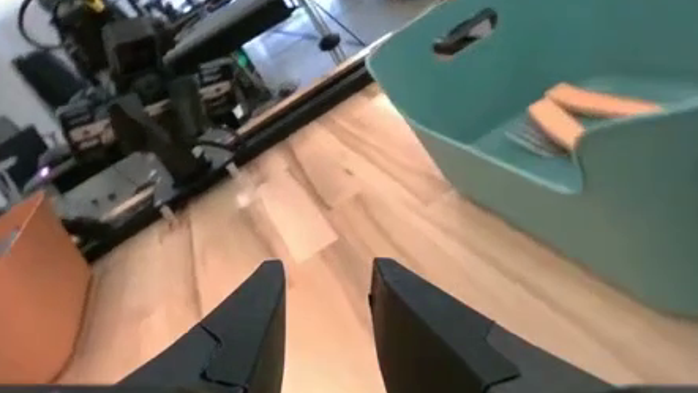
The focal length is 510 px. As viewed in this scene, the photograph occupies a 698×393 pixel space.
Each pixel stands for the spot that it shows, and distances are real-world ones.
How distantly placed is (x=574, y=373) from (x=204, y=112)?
0.483 m

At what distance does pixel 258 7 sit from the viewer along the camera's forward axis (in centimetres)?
103.1

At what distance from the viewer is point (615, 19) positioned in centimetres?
38.9

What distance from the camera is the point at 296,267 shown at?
0.426 m

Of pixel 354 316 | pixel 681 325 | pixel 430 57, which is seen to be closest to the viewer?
pixel 681 325

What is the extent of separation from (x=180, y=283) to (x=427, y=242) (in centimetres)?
26.2

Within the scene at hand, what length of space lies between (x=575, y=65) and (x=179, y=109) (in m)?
0.347

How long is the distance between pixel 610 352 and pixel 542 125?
20.5 centimetres

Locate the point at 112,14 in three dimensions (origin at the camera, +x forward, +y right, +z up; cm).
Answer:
(50.0, -24.3, 18.7)

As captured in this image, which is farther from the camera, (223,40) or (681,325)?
(223,40)

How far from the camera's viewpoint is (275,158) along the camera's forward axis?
661 mm

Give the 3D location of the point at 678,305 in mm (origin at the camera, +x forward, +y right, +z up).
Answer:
(238, 139, -47)

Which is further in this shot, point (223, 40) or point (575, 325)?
point (223, 40)

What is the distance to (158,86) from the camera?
0.500 m

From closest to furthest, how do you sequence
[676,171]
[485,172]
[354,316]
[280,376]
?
[280,376], [676,171], [485,172], [354,316]

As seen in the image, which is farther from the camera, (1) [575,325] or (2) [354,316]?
(2) [354,316]

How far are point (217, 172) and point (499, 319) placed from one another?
484 mm

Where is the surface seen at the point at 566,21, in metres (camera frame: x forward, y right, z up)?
(0.417, 0.166, 0.135)

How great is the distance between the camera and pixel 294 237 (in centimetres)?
46.9

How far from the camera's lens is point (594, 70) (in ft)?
1.390

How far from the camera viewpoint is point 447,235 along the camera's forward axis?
0.368 m

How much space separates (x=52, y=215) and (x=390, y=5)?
427.1 centimetres

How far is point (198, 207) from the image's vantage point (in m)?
0.652
